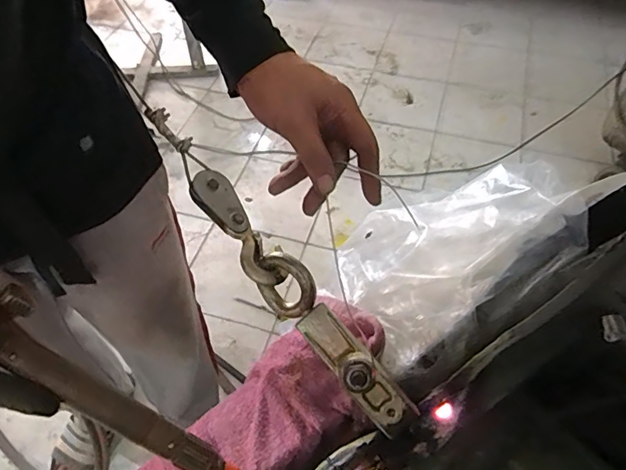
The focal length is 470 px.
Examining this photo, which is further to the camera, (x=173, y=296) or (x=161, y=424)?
(x=173, y=296)

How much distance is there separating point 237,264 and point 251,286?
0.372 feet

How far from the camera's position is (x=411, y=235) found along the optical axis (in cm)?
57.0

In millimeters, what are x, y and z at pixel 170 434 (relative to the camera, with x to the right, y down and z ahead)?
(-112, 158, 367)

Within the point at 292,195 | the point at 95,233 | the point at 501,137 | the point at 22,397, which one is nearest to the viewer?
the point at 22,397

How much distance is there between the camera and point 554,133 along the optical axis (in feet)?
6.164

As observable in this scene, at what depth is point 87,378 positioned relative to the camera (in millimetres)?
359

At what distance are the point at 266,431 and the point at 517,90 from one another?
181.9 centimetres

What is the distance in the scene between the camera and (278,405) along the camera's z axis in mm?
501

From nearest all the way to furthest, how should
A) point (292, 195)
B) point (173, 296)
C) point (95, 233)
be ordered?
point (95, 233)
point (173, 296)
point (292, 195)

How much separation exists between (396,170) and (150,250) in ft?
4.041

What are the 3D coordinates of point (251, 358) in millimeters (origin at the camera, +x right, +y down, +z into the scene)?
(-165, 331, 1244)

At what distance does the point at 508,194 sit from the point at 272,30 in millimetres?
336

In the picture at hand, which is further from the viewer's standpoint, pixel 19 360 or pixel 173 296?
pixel 173 296

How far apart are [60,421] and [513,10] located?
2427mm

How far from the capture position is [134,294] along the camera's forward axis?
589 millimetres

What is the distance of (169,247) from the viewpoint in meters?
0.613

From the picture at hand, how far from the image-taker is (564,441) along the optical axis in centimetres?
65.1

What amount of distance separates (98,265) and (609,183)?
1.847ft

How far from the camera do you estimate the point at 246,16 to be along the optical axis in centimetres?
36.7

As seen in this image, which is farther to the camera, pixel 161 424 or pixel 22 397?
pixel 161 424

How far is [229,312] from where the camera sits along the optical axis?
1.348 metres

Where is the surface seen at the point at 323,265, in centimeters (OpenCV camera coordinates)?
(3.3, 9.9, 148.2)
